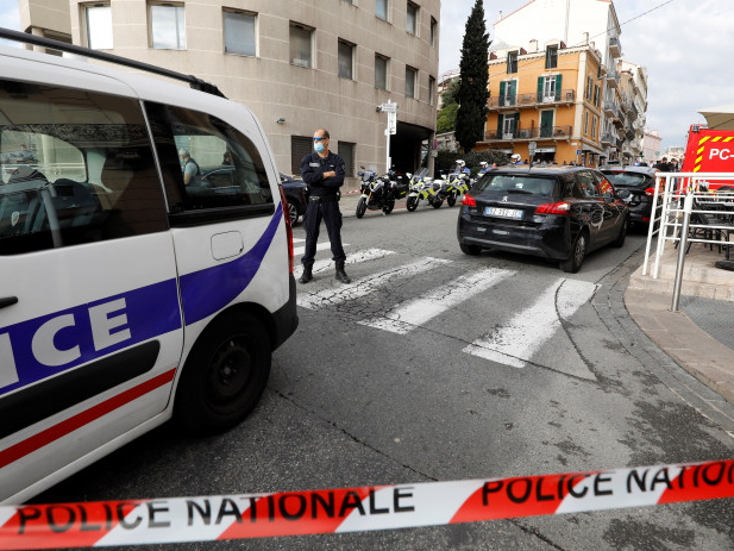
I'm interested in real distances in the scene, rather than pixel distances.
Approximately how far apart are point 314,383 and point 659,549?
219 cm

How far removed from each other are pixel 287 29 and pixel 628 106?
6841cm

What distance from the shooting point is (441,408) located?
328 cm

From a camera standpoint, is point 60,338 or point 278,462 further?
point 278,462

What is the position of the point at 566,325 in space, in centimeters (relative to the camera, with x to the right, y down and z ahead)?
(201, 50, 516)

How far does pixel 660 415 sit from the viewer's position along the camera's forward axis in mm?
3298

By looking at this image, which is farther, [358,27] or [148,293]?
[358,27]

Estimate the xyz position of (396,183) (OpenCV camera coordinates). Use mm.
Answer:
(843, -2567, 14508)

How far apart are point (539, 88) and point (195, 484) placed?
1929 inches

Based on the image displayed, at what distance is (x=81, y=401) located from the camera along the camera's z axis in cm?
201

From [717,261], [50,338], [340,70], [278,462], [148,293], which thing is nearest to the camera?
[50,338]

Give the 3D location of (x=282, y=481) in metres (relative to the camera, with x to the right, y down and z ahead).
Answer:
(-0.40, 0.98, 2.48)

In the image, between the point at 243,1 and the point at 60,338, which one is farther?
the point at 243,1

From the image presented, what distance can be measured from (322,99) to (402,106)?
5.39 m

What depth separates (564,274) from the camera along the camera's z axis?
24.3 ft

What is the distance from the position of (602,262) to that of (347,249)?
420 cm

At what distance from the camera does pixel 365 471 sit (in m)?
2.57

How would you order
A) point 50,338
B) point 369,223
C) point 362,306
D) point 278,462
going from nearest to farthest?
point 50,338, point 278,462, point 362,306, point 369,223

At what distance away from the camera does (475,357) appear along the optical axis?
417 centimetres

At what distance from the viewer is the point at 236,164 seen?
289 cm

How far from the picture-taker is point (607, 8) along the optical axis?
47.3 metres

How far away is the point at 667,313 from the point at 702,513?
3.58 m

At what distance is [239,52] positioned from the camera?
730 inches
